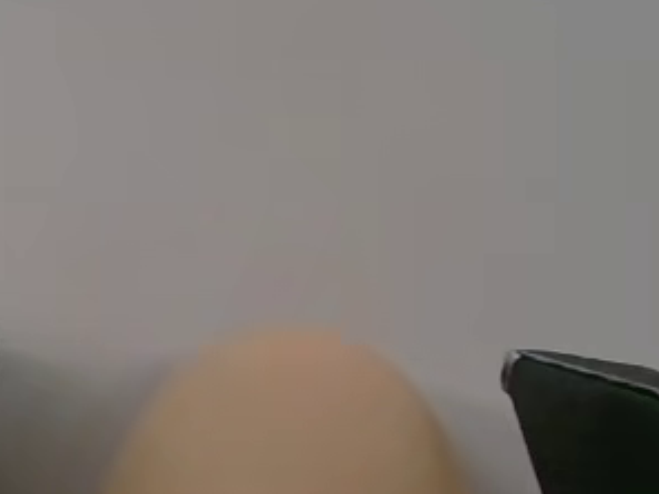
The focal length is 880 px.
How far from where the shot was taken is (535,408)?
0.306ft

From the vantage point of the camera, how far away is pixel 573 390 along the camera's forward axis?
0.089m

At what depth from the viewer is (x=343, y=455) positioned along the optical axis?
94 mm

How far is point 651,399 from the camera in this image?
0.255ft

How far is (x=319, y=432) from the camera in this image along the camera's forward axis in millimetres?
95

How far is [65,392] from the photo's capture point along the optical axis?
10.3 centimetres

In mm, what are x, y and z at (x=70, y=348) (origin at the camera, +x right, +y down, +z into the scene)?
(-33, 13, 108)

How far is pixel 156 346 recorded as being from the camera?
111 millimetres

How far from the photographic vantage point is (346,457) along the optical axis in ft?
0.307

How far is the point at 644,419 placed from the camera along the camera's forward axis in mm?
78
